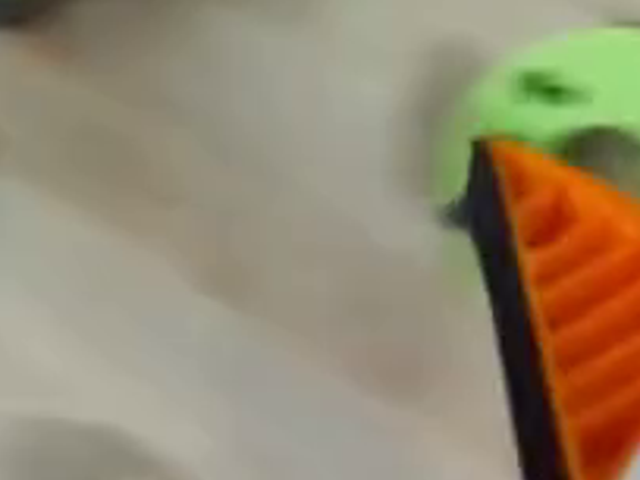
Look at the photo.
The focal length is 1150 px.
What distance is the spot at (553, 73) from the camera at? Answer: 0.313 metres from the camera.
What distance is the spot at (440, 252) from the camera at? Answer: 0.357 metres from the camera.
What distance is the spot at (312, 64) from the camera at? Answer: 0.364 metres from the camera.
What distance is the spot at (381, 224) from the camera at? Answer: 0.363 metres from the camera.
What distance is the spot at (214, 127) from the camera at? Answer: 0.382 metres from the camera.
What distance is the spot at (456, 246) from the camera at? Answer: 0.354 metres from the camera.
